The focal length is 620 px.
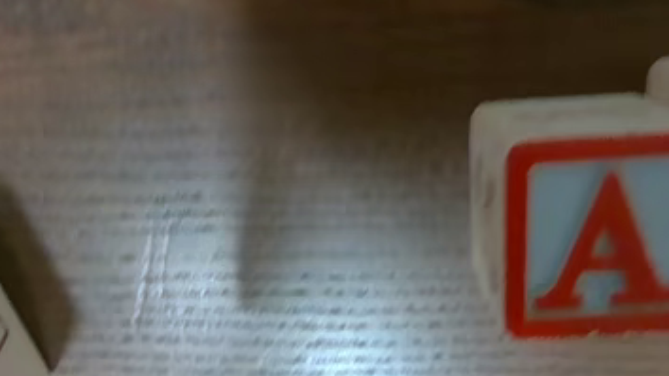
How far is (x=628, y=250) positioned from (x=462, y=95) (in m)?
0.040

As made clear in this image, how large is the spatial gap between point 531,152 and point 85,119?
7.8 cm

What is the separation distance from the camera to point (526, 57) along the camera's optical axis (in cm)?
10.5

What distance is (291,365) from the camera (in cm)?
12.4

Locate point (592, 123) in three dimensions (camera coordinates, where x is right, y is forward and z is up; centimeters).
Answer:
(3.5, 8.4, 0.9)

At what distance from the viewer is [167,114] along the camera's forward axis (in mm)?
111

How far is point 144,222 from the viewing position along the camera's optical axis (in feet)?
0.384

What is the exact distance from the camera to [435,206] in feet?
0.371

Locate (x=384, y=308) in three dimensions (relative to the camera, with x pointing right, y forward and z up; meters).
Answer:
(0.010, 0.119, -0.024)

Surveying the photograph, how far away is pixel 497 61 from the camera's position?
0.346 feet

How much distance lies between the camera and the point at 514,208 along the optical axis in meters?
0.081

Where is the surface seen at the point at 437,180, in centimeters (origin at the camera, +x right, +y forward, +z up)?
(1.9, 11.2, 0.1)

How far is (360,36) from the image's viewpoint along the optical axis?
10.6cm

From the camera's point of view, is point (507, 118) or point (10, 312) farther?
point (10, 312)

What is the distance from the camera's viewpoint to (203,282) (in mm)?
120

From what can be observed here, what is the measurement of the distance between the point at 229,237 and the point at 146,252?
0.055 ft

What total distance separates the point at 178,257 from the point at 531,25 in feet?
0.250

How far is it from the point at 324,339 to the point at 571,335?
0.052 meters

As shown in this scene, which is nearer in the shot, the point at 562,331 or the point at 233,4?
the point at 562,331

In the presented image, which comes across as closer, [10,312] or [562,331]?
[562,331]
